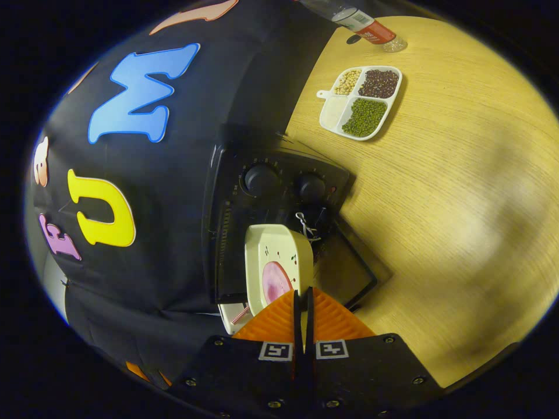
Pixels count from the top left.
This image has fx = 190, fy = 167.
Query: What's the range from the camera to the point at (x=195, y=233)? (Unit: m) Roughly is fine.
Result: Estimated at 0.60 meters.
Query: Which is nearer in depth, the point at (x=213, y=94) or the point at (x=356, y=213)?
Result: Should be the point at (x=356, y=213).
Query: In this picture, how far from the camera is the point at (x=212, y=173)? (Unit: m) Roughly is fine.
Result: It's roughly 0.19 meters from the lens.
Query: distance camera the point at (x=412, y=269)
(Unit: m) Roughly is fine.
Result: That's 0.16 meters.
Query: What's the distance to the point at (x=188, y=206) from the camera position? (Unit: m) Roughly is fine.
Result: Depth: 0.54 meters.
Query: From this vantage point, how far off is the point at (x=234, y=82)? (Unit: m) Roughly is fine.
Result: Roughly 0.36 meters from the viewpoint.
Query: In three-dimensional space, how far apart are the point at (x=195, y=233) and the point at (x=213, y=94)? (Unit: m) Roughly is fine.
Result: Looks like 0.49 meters.
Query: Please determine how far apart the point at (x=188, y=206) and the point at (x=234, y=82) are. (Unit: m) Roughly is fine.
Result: approx 0.43 meters
